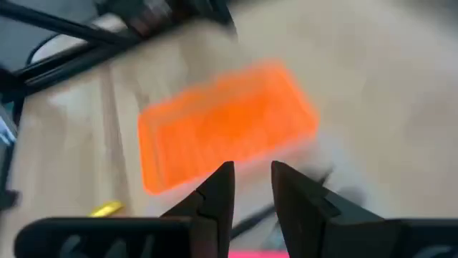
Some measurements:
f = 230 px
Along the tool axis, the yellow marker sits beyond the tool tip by 13.2cm.
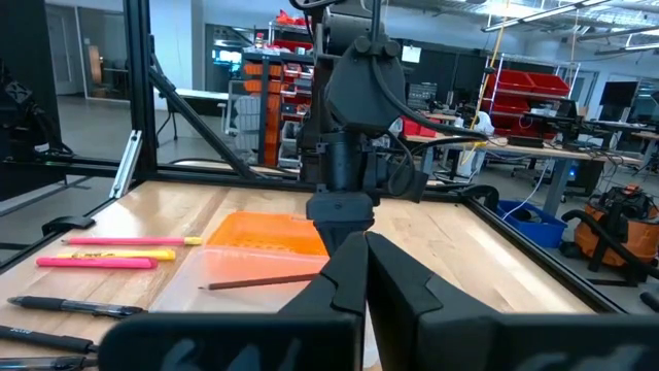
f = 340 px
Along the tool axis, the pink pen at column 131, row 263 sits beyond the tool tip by 25.7cm.
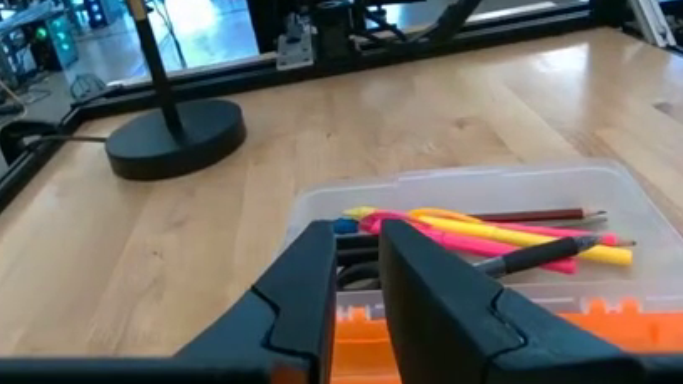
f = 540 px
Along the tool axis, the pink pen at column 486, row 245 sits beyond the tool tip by 18.9cm.
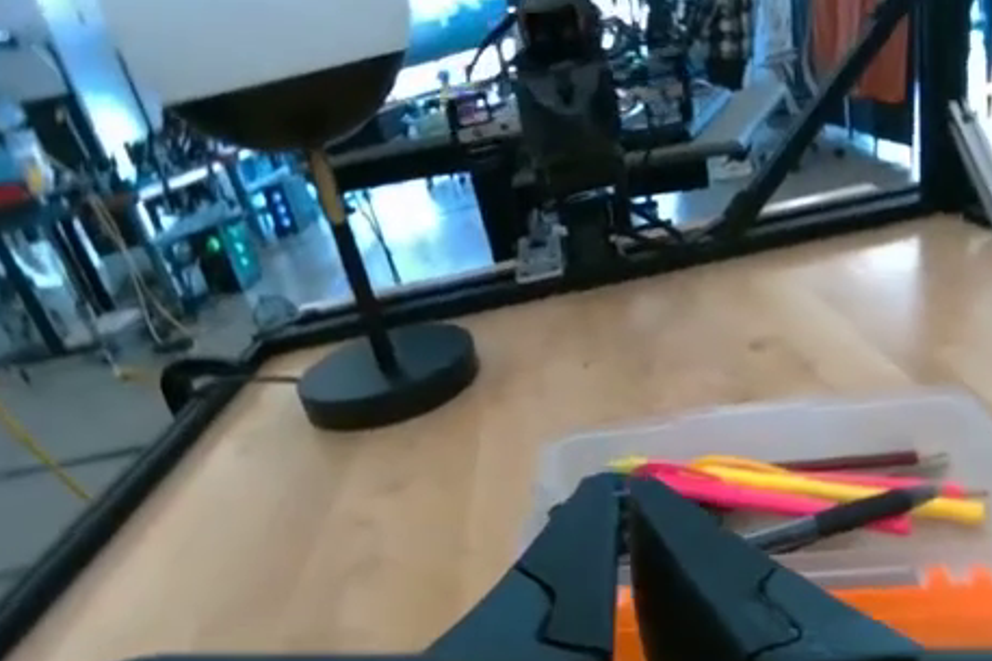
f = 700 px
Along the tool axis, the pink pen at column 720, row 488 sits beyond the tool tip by 20.8cm.
